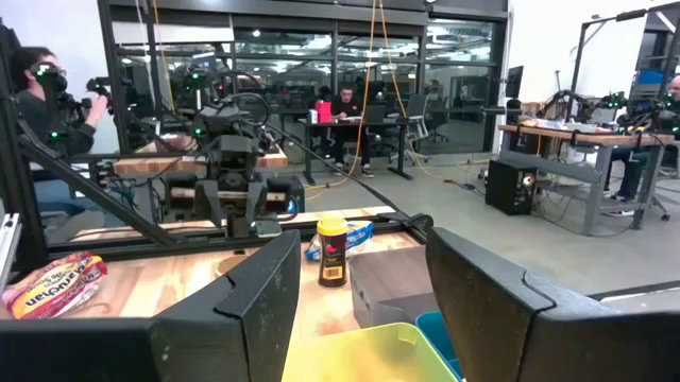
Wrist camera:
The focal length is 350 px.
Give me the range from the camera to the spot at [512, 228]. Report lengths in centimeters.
317.2cm.
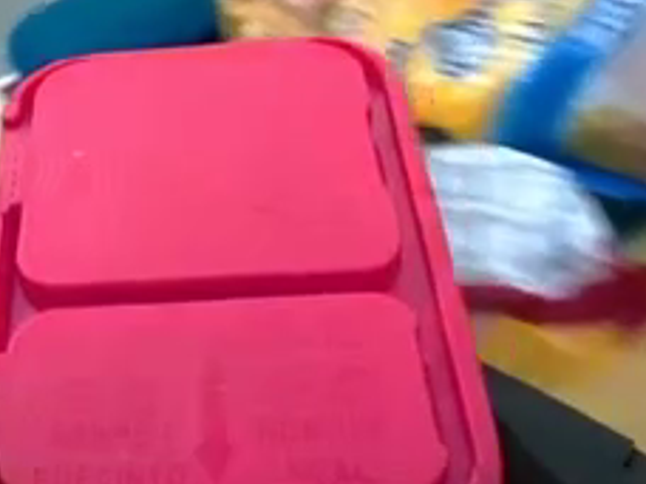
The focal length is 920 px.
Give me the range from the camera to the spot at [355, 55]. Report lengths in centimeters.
11.4cm.
